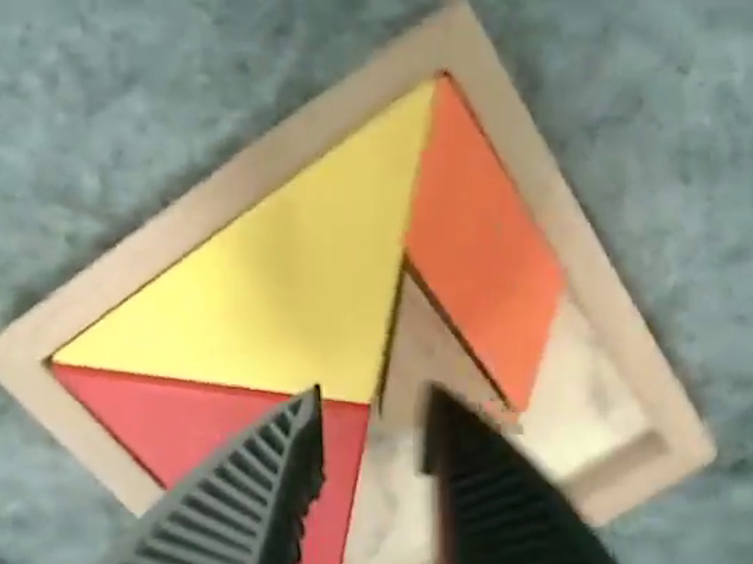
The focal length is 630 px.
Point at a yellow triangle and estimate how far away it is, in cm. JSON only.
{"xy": [280, 307], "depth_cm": 12.8}
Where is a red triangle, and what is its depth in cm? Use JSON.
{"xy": [169, 421], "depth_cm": 13.6}
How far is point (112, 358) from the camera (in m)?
0.13
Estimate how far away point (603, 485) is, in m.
0.15
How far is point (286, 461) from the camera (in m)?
0.10
